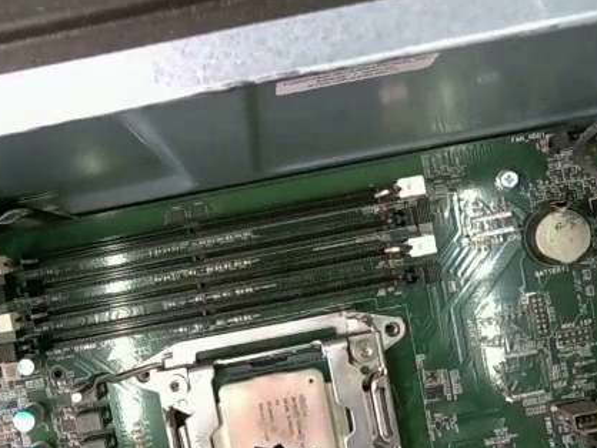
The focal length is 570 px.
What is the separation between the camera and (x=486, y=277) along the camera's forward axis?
0.706 ft

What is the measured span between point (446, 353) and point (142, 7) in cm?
18.2

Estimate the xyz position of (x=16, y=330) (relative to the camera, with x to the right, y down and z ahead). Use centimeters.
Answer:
(-10.0, 3.8, 19.0)

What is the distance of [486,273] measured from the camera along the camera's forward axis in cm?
21.5

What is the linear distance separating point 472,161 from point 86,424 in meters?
0.17

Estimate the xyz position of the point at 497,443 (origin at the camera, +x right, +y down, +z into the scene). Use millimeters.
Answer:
(74, 82, 212)

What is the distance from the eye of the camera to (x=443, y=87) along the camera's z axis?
133 millimetres

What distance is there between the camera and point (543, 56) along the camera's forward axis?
0.12 m

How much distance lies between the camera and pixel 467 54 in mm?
110

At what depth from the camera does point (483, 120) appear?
0.602ft

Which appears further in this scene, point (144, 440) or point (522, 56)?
point (144, 440)

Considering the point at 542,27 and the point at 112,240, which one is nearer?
the point at 542,27

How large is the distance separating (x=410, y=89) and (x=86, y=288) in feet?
0.46

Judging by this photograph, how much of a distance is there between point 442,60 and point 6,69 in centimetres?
7.8

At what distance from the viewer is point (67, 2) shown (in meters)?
0.06

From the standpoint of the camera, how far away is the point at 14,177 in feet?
0.50

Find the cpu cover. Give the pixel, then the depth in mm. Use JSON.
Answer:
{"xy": [183, 437], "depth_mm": 200}
